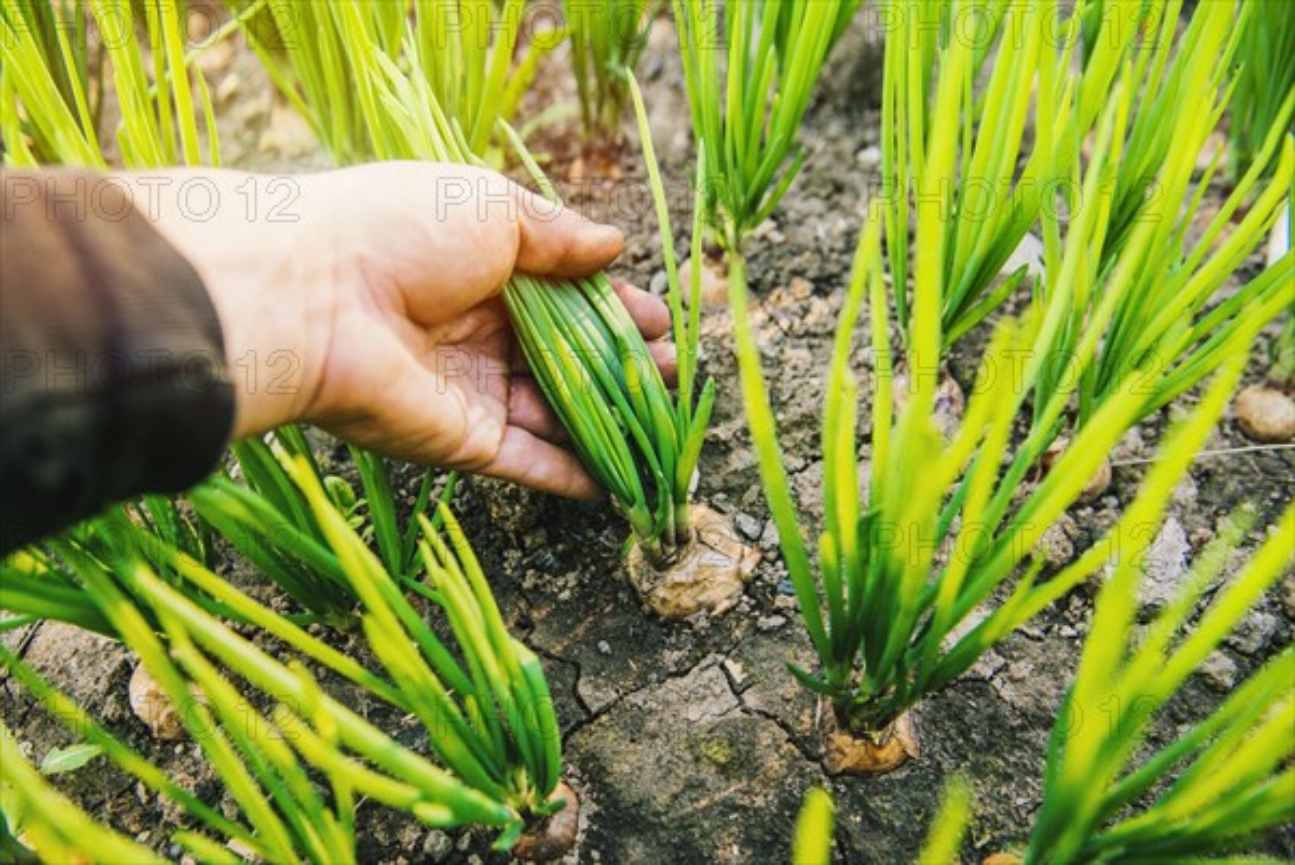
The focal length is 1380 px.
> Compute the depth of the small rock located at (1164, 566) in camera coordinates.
The camera sees the small rock located at (1164, 566) at a depth of 48 centimetres.
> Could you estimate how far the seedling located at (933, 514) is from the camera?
In camera coordinates, the seedling located at (933, 514) has a depth of 35 centimetres.
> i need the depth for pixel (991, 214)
From where the picture was taken, pixel (991, 214) is about 44 centimetres away.
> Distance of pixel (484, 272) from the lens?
The distance from the camera to pixel (484, 272) is 46 centimetres.
